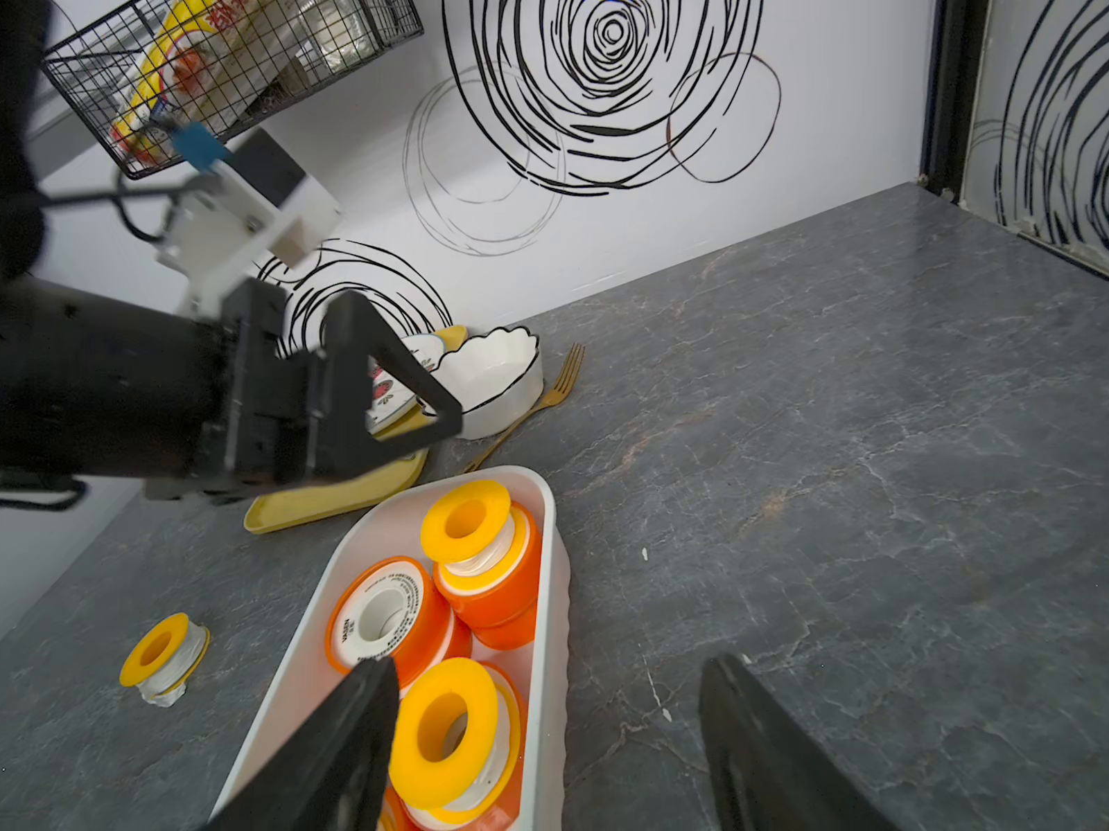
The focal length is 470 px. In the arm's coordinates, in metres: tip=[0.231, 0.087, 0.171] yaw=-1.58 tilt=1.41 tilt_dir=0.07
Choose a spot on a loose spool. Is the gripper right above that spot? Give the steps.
Loose spool: pixel (163, 656)
Where the gripper would land: below the image
Offset right in the image ~ -0.396 m
Offset up in the image ~ 0.142 m
Image right, in the arm's axes = (cos(yaw), sin(yaw)) = (cos(-1.58), sin(-1.58)) = (-0.009, -1.000)
Image up, in the arm's axes = (-sin(yaw), cos(yaw)) = (1.000, -0.009)
Move = offset right * image right + offset up * image up = -0.396 * (-0.009, -1.000) + 0.142 * (1.000, -0.009) = (0.146, 0.395) m
New position = tip + move = (0.231, 0.087) + (0.146, 0.395) = (0.377, 0.482) m
Length of the move = sqrt(0.146**2 + 0.395**2) = 0.421 m
Lined up (within 0.02 m)? 0.421 >= 0.02, so no
